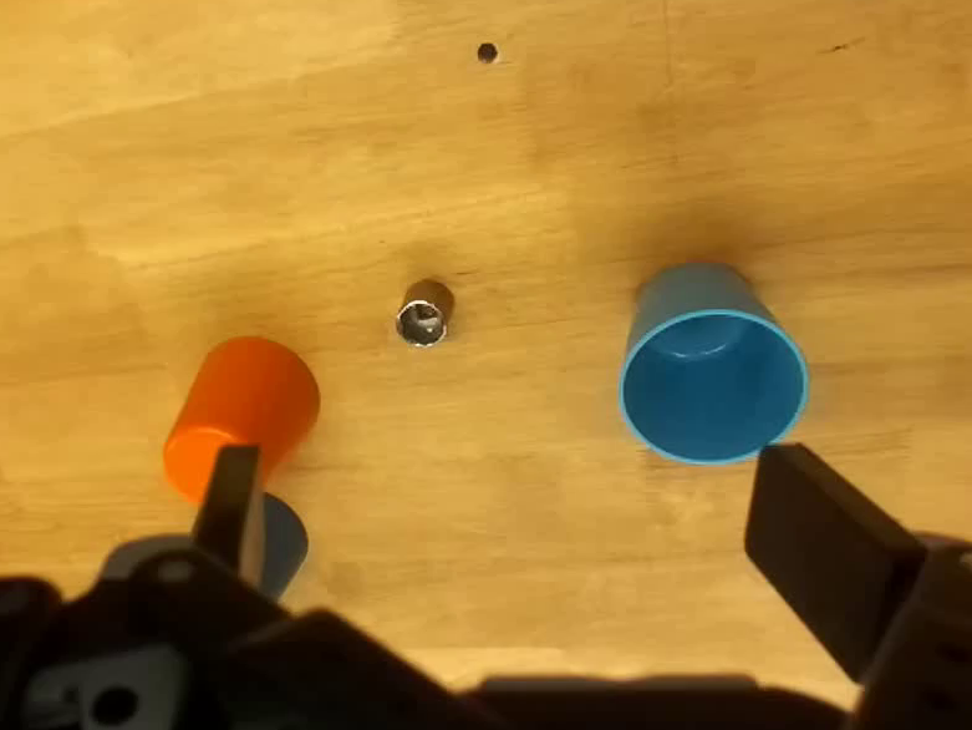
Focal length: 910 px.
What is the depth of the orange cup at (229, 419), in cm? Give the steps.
Real span ≈ 6.4 cm
Endpoints: (187, 399), (292, 451)
Apparent span = √((292 - 187)² + (451 - 399)²) = 117 px
Distance = focal length × real span / apparent span = 910 × 6.4 / 117 = 49.8 cm
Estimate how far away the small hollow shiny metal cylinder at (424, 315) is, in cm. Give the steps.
Real span ≈ 3.7 cm
Endpoints: (414, 346), (436, 280)
Apparent span = √((436 - 414)² + (346 - 280)²) = 70 px
Distance = focal length × real span / apparent span = 910 × 3.7 / 70 = 48.1 cm
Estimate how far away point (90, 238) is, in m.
0.53
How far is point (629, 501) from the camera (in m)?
0.53
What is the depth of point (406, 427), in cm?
54.4
